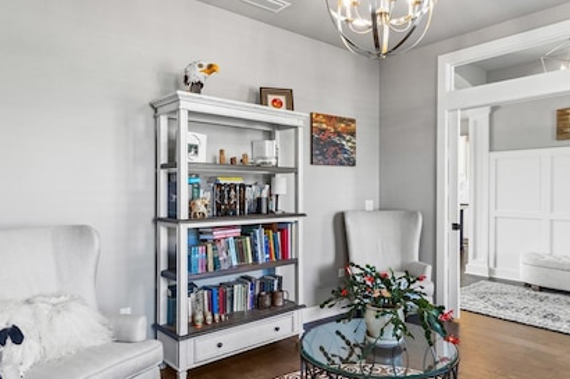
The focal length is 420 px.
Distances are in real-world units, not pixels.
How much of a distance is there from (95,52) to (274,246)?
76.2 inches

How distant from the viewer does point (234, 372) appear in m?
3.03

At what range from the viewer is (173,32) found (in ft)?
11.1

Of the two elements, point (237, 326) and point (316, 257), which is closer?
point (237, 326)

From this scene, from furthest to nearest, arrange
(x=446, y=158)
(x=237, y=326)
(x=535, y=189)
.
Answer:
(x=535, y=189), (x=446, y=158), (x=237, y=326)

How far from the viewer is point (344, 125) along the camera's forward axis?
4465 millimetres

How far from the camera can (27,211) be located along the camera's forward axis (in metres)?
2.77

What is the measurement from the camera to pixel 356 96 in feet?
15.2

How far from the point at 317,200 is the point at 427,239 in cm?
123

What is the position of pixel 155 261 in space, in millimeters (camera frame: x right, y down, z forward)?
(-968, 547, 3276)

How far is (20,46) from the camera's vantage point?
278 cm

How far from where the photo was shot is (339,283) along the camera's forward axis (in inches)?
175

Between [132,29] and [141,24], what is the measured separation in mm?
83

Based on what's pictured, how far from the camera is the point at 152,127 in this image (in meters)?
3.27

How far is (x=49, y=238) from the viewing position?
2.58m

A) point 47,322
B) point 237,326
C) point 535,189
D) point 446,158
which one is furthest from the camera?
point 535,189

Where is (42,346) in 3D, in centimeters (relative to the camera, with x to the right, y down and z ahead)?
(-114, 75, 210)

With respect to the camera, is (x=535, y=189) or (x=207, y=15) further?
(x=535, y=189)

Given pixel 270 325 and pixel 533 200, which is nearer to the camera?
pixel 270 325

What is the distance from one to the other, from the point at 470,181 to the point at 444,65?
2740 mm

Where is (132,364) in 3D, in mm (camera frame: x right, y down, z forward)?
(-748, 872, 2160)

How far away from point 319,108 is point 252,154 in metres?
0.98

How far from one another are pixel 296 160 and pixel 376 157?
1484 millimetres
